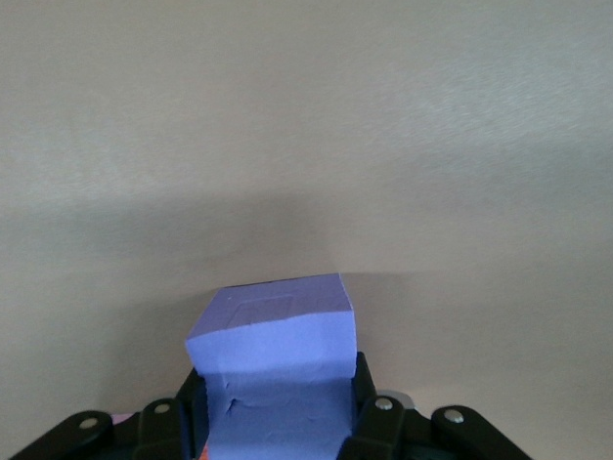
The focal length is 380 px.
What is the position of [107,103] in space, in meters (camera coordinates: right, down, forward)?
(-0.096, -0.061, 0.181)

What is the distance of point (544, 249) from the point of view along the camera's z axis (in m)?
0.180

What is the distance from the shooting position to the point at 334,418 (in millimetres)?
132

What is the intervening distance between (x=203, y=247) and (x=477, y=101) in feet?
0.481

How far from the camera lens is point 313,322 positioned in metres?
0.128

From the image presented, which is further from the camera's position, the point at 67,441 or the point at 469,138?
the point at 469,138

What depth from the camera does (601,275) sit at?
181 mm

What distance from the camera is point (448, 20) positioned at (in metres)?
0.168

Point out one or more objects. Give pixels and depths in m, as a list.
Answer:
- purple block (276,371): 0.130 m

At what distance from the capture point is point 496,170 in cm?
17.6

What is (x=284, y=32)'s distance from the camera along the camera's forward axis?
172mm

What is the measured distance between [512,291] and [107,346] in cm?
21.0

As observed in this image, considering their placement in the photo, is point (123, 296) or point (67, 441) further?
point (123, 296)

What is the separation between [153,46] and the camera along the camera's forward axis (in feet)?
0.578

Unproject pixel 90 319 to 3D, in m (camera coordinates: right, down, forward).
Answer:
(-0.113, 0.047, 0.197)

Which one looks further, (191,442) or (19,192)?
(19,192)

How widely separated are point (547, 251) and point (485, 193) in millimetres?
42

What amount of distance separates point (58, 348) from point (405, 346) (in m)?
0.183
